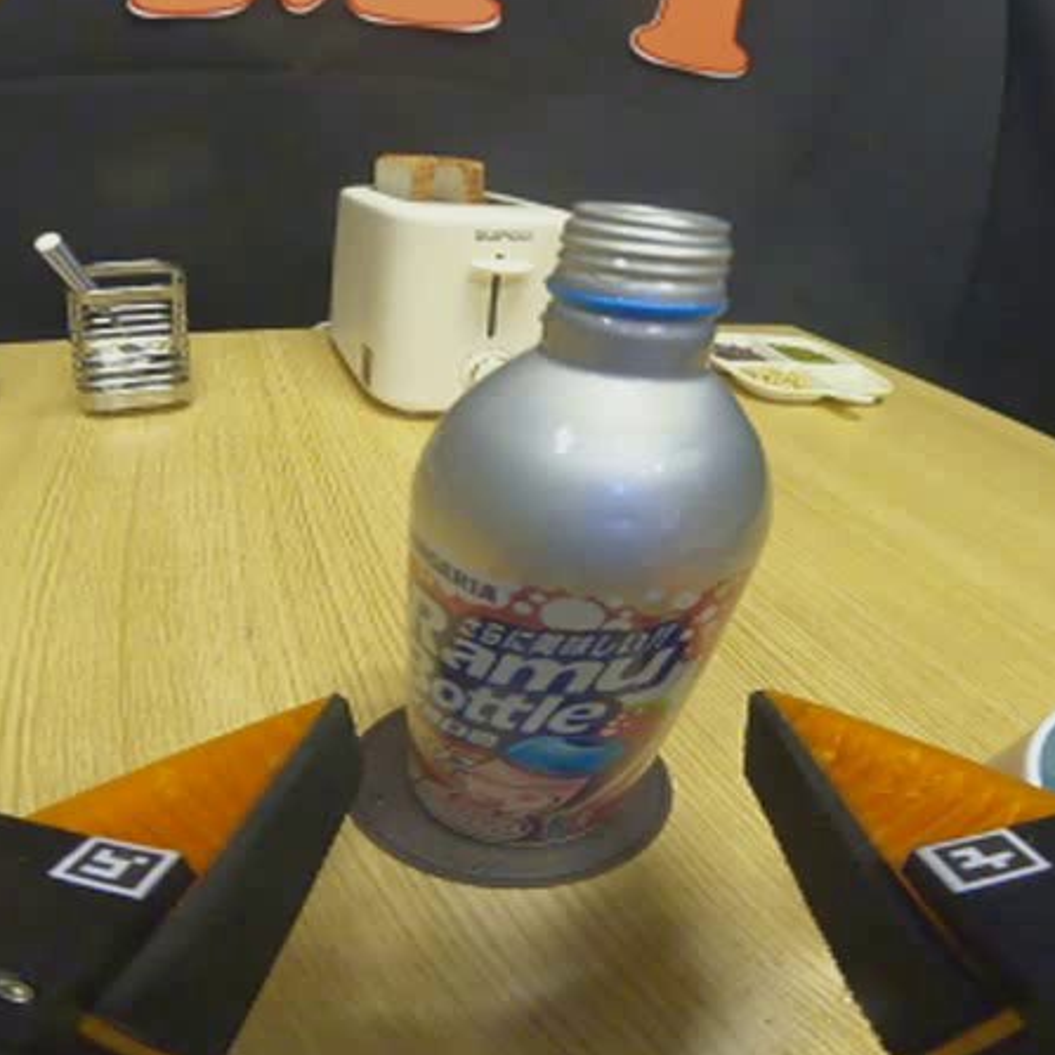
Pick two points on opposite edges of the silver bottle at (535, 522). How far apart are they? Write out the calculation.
Physical size ≈ 6.0 cm
Edges: (411, 519), (765, 529)
Size in the image = √((765 − 411)² + (529 − 519)²) = 354 px
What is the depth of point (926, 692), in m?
0.25
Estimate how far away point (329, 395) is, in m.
0.46
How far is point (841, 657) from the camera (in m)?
0.27
